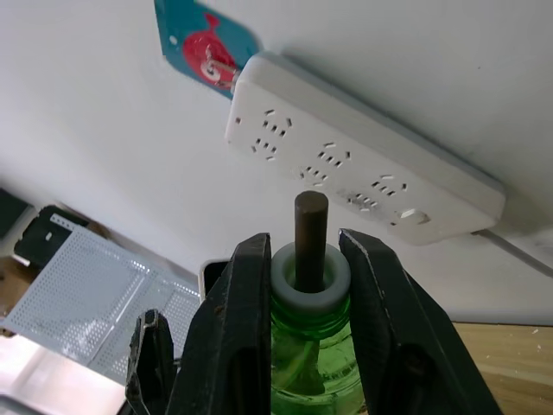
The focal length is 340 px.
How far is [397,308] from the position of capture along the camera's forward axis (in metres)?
0.065

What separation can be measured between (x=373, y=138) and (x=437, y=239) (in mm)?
97

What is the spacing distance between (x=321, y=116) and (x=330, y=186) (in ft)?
0.209

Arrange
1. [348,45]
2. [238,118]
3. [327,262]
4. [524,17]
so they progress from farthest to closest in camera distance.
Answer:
[238,118], [348,45], [524,17], [327,262]

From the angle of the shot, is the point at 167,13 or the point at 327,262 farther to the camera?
the point at 167,13

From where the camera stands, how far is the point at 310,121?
18.9 centimetres

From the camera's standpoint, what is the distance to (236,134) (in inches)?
9.03

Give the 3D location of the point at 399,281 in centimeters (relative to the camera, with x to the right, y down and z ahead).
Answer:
(2.6, 1.6, 7.1)

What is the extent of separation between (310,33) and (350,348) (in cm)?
15.7

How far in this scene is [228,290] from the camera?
0.233 ft

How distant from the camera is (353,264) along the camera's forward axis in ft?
0.279

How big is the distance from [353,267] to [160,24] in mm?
211

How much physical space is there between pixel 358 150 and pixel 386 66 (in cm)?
4.6

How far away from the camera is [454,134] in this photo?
0.191 metres

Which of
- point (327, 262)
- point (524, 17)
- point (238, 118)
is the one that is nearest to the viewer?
point (327, 262)

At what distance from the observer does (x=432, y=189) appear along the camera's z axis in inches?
7.65

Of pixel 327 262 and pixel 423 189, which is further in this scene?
pixel 423 189

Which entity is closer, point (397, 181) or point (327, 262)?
point (327, 262)

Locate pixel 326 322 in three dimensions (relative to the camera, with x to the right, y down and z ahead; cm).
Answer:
(1.3, 2.9, 8.3)

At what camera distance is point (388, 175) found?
20.0 centimetres

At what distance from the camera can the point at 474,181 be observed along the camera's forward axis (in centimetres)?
19.4

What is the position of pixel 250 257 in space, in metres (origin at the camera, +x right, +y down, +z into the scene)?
(-0.006, 0.012, 0.081)

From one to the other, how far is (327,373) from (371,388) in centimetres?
2.1
